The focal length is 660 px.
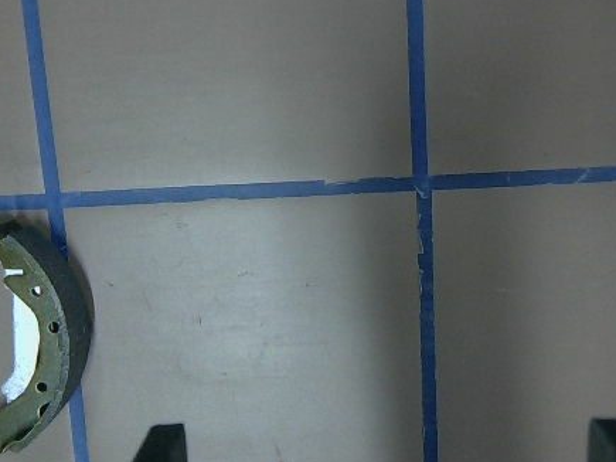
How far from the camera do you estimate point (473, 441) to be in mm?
456

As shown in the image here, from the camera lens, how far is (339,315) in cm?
44.2

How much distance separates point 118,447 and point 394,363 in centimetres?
20.0

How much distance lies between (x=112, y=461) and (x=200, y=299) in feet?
0.438

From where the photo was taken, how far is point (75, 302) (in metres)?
0.437

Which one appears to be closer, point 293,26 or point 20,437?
point 293,26

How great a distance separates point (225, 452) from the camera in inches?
18.33

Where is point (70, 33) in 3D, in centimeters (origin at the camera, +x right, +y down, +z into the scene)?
(-15.0, -12.5, 41.4)

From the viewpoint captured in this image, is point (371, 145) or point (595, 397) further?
point (595, 397)

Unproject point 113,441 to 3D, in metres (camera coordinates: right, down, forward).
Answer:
(-0.134, 0.145, 0.468)

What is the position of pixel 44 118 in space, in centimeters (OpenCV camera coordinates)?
(-16.9, -7.2, 42.5)

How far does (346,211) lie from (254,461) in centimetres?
18.7

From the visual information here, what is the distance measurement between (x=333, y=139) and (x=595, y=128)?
0.549 feet

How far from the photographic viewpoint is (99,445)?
1.538 ft

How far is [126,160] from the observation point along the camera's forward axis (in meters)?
0.428

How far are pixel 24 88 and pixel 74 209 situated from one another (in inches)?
3.25

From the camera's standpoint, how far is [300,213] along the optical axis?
43.0 cm

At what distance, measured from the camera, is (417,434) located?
457mm

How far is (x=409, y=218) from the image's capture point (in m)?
0.427

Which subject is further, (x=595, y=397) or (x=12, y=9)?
(x=595, y=397)

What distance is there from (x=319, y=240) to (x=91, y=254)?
151 mm
